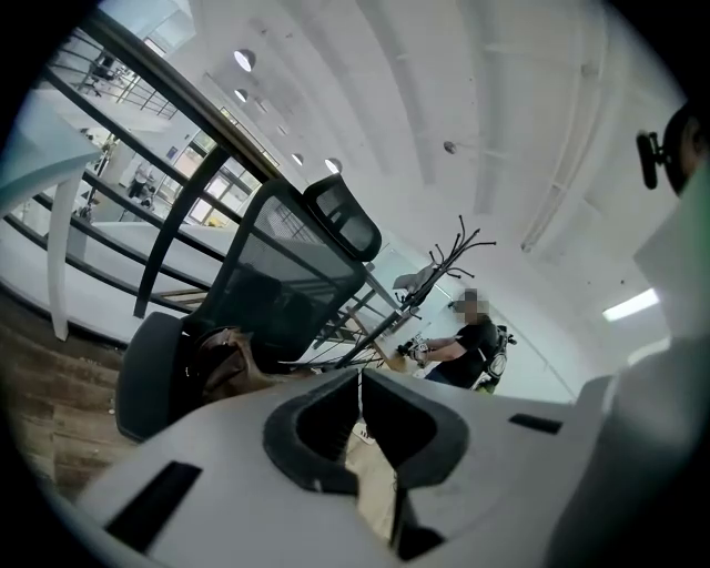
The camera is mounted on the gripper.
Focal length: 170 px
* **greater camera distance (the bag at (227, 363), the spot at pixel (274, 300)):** the spot at pixel (274, 300)
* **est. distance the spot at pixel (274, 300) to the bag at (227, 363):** 0.24 m
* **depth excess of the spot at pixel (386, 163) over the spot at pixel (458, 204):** 0.51 m
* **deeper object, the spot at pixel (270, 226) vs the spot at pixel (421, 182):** the spot at pixel (421, 182)
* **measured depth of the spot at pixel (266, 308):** 0.50 m
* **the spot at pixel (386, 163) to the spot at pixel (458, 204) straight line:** 1.89 m
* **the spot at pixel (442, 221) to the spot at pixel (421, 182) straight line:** 1.00 m
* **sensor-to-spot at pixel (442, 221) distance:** 3.49 m
